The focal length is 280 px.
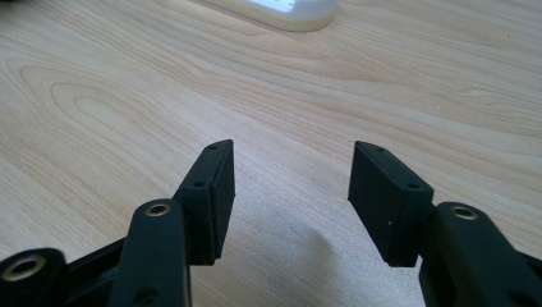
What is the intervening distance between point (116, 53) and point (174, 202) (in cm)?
16.6

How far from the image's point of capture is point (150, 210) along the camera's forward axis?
0.221ft

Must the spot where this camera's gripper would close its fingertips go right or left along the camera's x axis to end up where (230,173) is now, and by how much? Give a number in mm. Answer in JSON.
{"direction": "left", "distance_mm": 22}

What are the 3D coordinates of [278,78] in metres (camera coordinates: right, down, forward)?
(0.005, -0.049, 0.183)

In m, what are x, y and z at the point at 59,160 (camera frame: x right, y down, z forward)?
(-0.105, 0.004, 0.137)

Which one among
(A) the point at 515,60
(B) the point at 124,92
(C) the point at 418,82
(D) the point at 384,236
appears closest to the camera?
(D) the point at 384,236

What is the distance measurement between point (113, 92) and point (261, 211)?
11.8 cm

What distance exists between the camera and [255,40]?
0.208 m

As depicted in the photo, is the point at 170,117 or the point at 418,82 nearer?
the point at 170,117

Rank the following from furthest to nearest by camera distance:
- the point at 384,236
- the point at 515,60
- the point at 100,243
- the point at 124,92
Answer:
the point at 515,60
the point at 124,92
the point at 100,243
the point at 384,236

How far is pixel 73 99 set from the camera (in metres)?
0.162

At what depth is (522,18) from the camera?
255 mm

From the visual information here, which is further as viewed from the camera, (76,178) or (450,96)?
(450,96)

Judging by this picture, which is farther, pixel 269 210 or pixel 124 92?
pixel 124 92

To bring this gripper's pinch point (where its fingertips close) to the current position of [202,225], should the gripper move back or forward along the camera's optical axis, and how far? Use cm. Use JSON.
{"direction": "back", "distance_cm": 4.0}

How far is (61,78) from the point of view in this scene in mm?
172

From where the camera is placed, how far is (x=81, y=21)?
0.212m

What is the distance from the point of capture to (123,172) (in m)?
0.135

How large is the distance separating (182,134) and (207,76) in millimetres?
51

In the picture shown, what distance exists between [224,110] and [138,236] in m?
0.113

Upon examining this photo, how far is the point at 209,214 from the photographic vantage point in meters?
0.072

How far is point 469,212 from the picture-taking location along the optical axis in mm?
63

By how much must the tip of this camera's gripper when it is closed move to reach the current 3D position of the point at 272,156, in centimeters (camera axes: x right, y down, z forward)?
(-0.8, -0.5, 3.3)

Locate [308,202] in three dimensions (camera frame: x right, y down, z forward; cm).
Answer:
(1.8, 2.3, 13.1)

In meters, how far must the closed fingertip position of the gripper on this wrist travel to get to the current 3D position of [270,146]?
0.039

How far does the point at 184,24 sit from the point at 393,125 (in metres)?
0.171

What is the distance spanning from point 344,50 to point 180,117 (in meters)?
0.129
